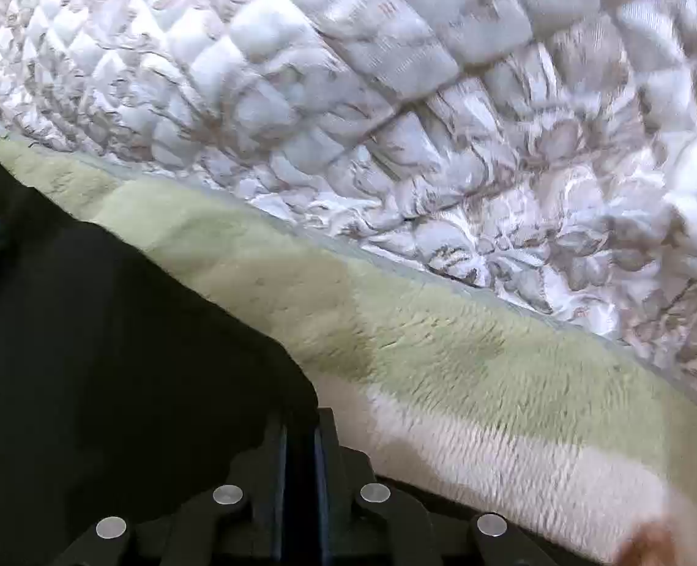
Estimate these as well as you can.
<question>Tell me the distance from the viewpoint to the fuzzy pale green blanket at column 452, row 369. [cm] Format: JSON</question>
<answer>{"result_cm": 13.9}</answer>
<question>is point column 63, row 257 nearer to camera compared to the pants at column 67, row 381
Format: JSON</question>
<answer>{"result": false}</answer>
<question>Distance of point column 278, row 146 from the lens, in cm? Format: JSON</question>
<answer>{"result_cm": 18.3}</answer>
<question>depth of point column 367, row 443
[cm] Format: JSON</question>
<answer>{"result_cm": 12.1}</answer>
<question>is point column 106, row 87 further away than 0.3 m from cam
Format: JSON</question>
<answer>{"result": false}</answer>
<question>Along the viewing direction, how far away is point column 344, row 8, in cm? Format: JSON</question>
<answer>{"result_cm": 11.8}</answer>
